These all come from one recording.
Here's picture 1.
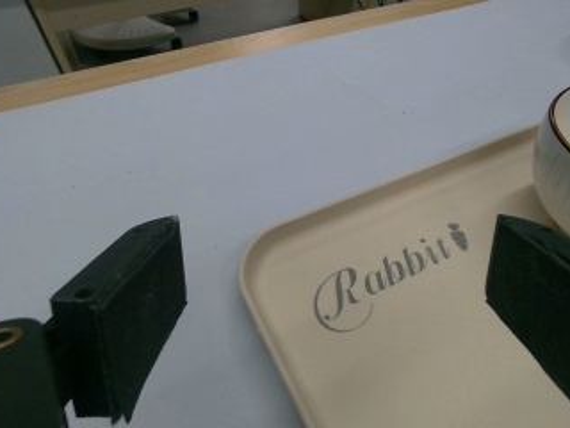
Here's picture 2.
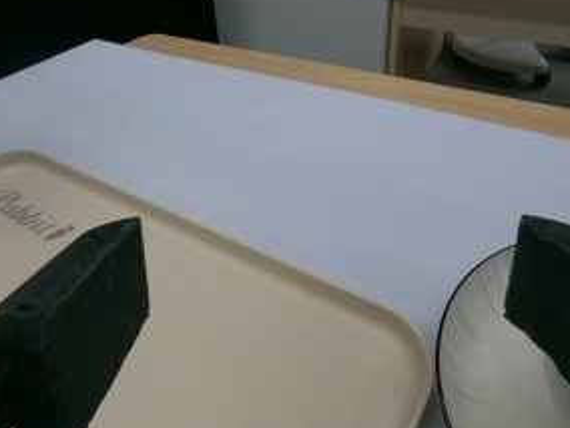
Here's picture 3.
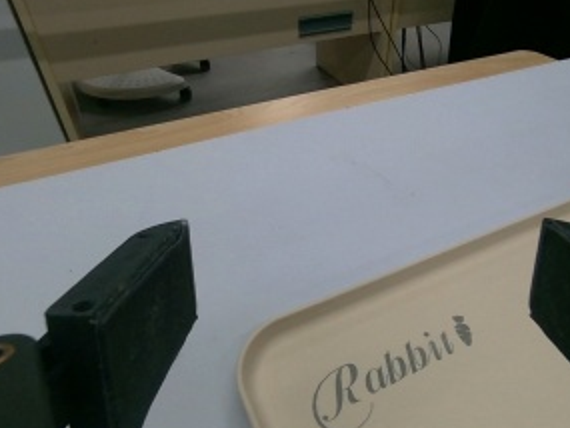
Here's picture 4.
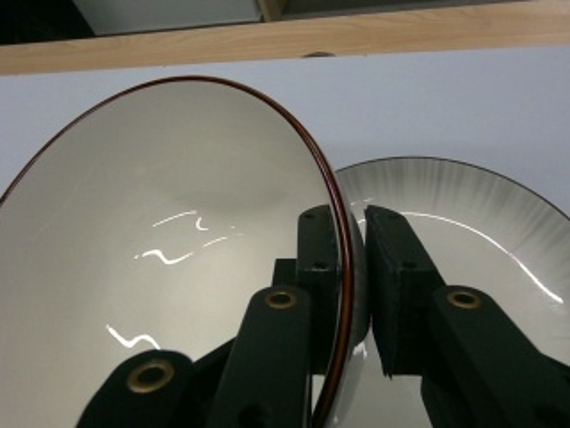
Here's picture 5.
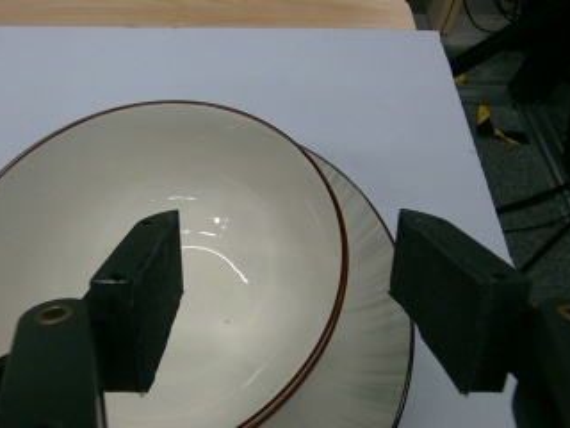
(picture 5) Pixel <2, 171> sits 119 millimetres from the camera.
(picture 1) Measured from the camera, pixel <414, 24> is 439 millimetres away.
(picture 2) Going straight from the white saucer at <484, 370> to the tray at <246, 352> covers 110 millimetres.
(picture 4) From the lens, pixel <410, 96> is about 284 millimetres away.
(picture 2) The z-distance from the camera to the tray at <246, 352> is 218 millimetres.
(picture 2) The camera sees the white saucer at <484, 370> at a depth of 186 millimetres.
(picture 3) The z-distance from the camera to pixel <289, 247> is 300 millimetres.
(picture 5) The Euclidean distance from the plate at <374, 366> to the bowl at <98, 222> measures 116 millimetres.
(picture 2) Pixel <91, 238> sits 82 millimetres from the camera.
